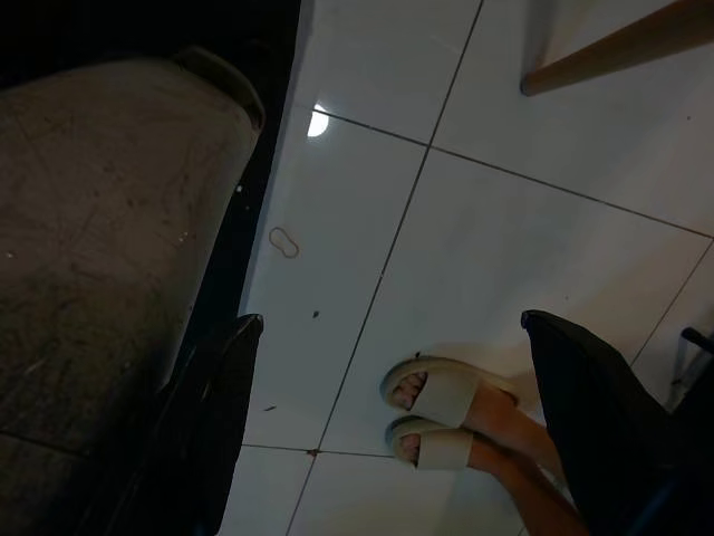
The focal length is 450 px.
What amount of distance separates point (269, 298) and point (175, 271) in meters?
0.558

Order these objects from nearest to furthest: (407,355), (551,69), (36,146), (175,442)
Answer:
(175,442)
(36,146)
(551,69)
(407,355)

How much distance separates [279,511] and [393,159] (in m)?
0.722

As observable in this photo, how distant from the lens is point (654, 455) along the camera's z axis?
2.58 inches

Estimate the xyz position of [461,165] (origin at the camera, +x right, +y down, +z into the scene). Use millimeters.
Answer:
(143, -131, 621)

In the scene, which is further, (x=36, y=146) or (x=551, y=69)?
(x=551, y=69)

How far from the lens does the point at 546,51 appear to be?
0.578 metres

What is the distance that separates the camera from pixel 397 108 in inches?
22.63

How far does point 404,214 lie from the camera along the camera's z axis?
25.12 inches

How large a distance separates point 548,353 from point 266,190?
544 millimetres

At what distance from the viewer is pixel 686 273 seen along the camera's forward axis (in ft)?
2.627

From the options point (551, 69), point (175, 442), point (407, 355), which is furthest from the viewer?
point (407, 355)

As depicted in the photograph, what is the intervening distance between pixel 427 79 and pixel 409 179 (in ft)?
0.416

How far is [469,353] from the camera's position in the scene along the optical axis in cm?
76.8

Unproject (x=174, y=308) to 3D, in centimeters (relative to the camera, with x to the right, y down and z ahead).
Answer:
(-4.0, 1.0, 10.0)

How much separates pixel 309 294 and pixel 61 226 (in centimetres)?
57.3

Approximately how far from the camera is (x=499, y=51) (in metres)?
0.569

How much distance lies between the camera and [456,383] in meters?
0.793

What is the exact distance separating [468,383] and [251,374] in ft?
2.504

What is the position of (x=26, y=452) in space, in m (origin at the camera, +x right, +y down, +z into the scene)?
(-0.051, 0.029, 0.070)

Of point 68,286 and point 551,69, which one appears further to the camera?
point 551,69

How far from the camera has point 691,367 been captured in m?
0.890

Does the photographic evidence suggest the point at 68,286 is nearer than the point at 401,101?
Yes
